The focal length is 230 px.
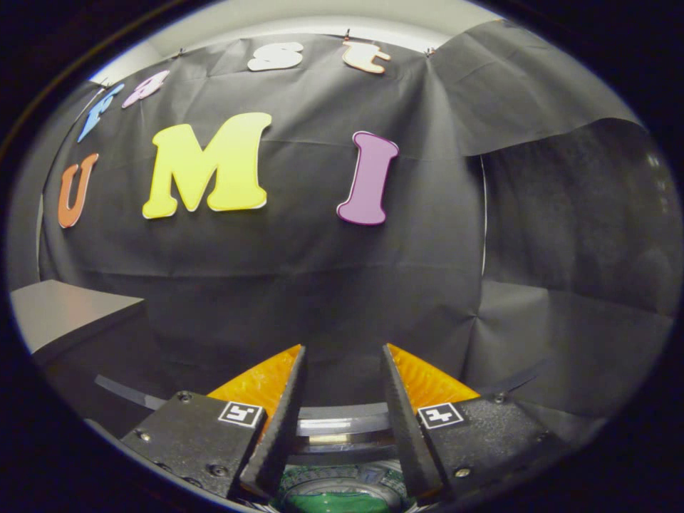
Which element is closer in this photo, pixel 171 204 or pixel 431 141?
pixel 171 204

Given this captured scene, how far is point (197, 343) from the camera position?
1.668ft

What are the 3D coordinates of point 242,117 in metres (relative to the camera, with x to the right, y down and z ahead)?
(-0.271, -0.429, 0.458)

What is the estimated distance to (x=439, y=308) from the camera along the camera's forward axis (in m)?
0.560

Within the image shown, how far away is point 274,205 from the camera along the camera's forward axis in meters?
0.528

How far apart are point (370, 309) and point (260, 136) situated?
0.606 meters

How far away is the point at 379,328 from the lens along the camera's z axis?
23.93 inches

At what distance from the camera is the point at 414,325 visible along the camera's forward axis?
23.00 inches

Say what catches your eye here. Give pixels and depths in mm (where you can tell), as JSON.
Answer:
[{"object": "curved band", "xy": [335, 427]}, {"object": "grey bench", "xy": [72, 306]}, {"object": "washing machine", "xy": [343, 491]}, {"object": "black cloth wall", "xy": [328, 299], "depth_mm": 583}]

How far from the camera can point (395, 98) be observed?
52.9cm

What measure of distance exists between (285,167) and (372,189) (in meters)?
0.234

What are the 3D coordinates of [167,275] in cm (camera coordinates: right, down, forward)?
(-46.5, 5.6, 47.7)

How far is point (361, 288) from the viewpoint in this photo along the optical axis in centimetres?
59.8

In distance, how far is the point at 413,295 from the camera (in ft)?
1.923

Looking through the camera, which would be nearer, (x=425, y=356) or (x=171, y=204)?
(x=171, y=204)

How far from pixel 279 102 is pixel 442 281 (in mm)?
719

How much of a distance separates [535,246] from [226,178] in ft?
2.515

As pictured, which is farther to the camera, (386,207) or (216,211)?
(386,207)
